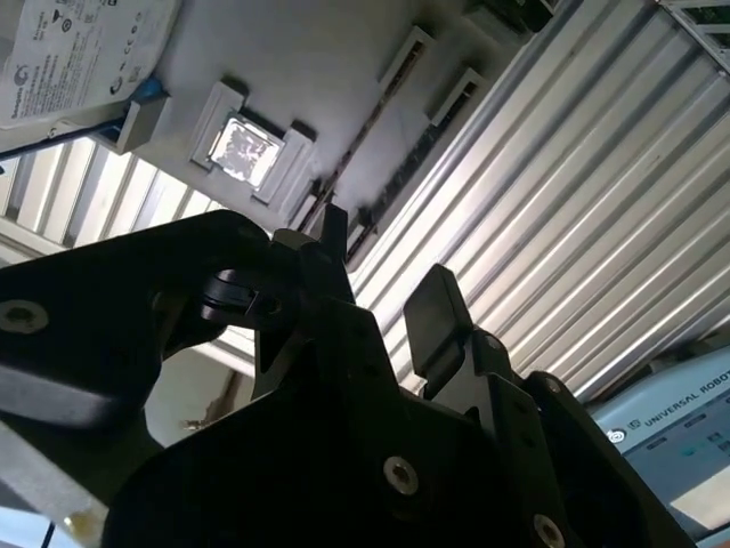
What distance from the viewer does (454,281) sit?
0.146m

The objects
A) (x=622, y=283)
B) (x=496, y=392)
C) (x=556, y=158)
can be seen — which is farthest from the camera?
(x=622, y=283)

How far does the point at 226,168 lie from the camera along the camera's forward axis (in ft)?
0.914

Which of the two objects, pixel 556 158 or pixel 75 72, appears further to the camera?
pixel 556 158

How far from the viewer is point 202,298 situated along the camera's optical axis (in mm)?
95

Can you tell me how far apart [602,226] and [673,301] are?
3.71 inches

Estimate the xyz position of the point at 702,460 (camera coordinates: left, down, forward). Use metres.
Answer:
(-0.294, 0.163, 0.389)

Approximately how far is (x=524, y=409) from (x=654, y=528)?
0.028 metres

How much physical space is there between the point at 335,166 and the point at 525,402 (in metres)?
0.222

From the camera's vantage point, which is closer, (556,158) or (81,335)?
(81,335)

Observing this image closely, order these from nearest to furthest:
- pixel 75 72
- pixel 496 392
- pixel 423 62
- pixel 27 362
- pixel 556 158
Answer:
pixel 27 362 → pixel 496 392 → pixel 75 72 → pixel 423 62 → pixel 556 158

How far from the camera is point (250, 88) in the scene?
0.870 ft

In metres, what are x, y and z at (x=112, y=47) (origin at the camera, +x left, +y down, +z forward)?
(0.114, -0.103, 0.202)

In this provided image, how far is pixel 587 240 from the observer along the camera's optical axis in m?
0.321

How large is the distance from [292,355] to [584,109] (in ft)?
0.870

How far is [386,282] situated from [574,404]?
0.771 feet

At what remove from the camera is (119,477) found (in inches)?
2.40

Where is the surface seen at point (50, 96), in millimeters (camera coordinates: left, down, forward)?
(128, -72, 182)

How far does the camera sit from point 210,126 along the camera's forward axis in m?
0.268

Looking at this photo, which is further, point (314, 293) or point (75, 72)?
point (75, 72)

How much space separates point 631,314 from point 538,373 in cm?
28.7

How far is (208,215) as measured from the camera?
0.106 metres

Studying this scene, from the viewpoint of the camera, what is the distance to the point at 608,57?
0.865 ft
